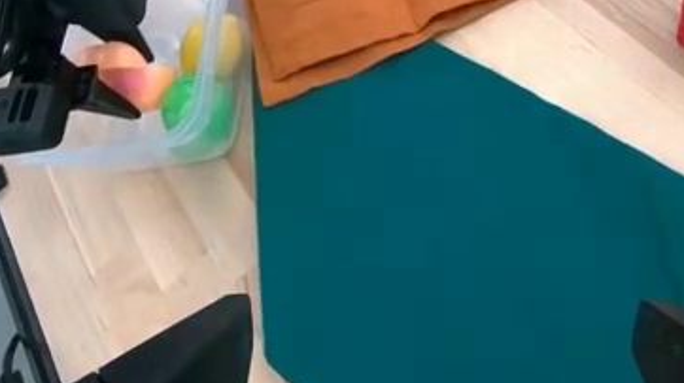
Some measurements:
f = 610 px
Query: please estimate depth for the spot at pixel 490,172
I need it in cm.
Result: Its depth is about 36.6 centimetres.
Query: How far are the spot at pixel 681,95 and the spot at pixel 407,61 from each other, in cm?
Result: It comes to 17.2 centimetres.
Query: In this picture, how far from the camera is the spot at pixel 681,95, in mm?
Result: I'd estimate 337 millimetres.
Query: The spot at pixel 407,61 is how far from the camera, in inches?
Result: The camera is 16.6 inches from the spot at pixel 407,61.
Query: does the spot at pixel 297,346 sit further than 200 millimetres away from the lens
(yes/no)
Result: Yes
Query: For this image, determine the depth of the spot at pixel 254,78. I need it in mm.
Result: 467 millimetres.
